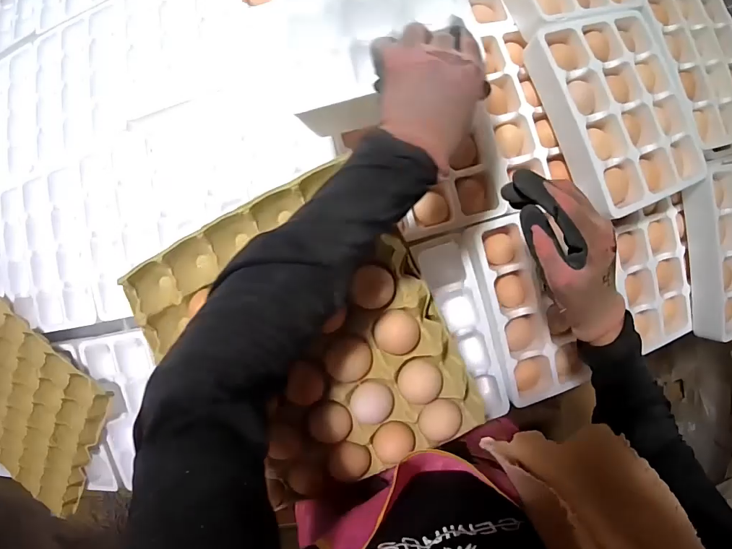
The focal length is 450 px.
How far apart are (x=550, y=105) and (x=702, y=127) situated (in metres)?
0.252

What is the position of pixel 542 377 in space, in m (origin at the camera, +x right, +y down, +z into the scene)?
(0.246, 0.147, 0.574)

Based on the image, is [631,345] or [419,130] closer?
[419,130]

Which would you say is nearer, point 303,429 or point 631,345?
point 631,345

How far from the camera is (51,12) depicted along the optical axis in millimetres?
519

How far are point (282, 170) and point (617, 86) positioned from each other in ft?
1.498

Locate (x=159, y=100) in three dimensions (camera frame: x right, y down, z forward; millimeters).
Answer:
(-282, -234, 525)

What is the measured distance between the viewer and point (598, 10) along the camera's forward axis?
43.3 cm

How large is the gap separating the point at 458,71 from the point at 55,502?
81.9 centimetres

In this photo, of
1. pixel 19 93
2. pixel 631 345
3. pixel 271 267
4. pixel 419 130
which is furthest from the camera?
pixel 19 93

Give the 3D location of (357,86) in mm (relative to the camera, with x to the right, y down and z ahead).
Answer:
(-7, -165, 366)

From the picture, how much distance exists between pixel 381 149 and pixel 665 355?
1629 millimetres

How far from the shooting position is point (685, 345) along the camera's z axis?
4.044 ft

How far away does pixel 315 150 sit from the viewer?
1.845ft

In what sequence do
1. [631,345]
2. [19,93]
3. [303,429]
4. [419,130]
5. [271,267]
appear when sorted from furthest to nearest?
1. [19,93]
2. [303,429]
3. [631,345]
4. [419,130]
5. [271,267]

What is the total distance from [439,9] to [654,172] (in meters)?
0.356

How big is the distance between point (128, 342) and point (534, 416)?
107.4 cm

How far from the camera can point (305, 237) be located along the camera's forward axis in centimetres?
26.7

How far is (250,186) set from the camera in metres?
0.528

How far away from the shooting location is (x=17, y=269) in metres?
0.544

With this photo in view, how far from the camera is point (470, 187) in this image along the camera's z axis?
1.765 feet

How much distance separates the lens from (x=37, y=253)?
534mm
